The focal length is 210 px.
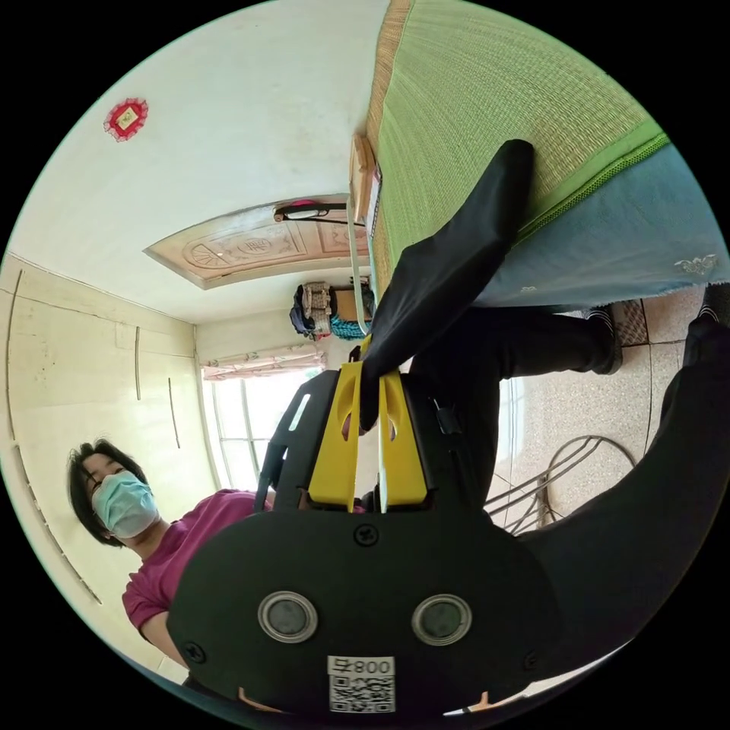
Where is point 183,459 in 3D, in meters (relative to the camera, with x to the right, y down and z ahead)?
(-3.167, 1.484, 2.661)

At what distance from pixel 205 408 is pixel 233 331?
63.49 inches

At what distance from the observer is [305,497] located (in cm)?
6.0

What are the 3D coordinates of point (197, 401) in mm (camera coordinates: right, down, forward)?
(-3268, 554, 3293)

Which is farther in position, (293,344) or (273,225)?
(293,344)

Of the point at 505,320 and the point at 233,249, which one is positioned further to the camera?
the point at 233,249

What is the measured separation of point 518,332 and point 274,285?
286.4 cm

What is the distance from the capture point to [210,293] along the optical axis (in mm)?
2310

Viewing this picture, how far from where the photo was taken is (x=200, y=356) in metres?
3.29

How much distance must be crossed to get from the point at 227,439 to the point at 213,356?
1674 millimetres

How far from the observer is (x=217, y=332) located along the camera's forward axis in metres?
3.30

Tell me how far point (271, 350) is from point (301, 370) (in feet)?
2.08

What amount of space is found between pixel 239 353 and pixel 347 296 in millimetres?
2161

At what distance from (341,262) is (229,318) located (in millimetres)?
2412

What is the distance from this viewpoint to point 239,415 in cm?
363.7

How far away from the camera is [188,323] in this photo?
307.2 cm

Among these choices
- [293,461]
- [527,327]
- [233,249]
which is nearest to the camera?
[293,461]

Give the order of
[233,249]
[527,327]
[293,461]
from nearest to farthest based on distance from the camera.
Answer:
[293,461]
[527,327]
[233,249]

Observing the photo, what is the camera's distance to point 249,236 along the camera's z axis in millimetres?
1562

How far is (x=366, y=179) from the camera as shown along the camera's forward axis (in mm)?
741

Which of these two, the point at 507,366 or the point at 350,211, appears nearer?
the point at 507,366

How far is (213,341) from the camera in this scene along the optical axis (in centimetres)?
330.2

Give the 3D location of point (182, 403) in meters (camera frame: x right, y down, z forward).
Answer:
(-3.248, 0.534, 2.885)
